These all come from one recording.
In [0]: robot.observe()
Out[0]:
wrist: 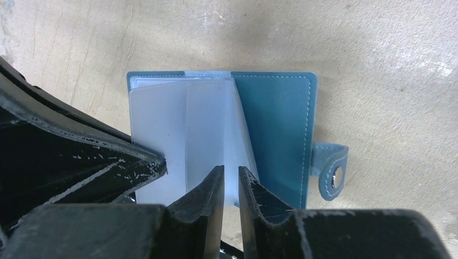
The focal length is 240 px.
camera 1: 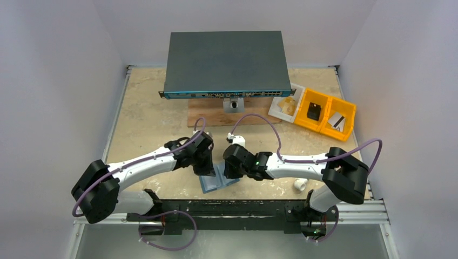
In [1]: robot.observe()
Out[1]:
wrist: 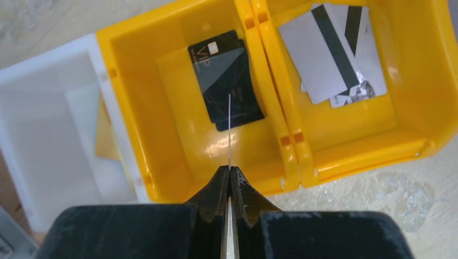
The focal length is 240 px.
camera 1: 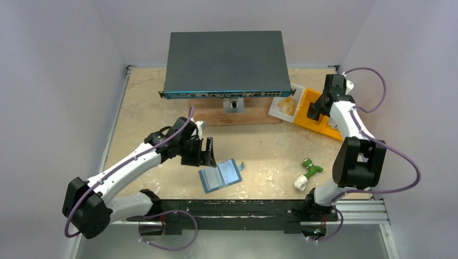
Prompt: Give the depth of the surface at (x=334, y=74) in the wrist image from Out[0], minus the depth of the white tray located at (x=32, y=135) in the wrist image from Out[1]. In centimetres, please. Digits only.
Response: -8.0

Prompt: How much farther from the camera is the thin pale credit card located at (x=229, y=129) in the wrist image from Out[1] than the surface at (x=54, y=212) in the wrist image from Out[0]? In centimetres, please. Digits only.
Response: 21.9

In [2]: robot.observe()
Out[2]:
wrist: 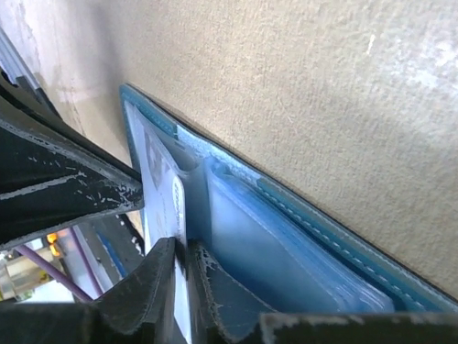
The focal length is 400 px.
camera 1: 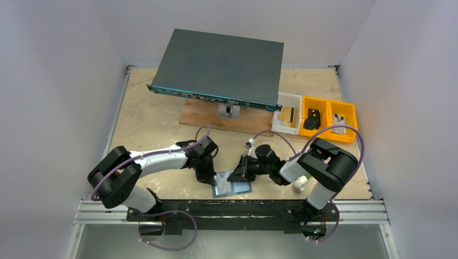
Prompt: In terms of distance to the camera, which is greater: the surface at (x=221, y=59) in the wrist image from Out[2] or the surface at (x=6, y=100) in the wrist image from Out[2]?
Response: surface at (x=6, y=100) in the wrist image from Out[2]

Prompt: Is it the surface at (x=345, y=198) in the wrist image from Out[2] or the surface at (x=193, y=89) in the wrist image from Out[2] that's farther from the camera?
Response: surface at (x=193, y=89) in the wrist image from Out[2]

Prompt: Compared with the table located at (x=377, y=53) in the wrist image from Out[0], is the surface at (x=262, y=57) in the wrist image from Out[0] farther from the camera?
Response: yes

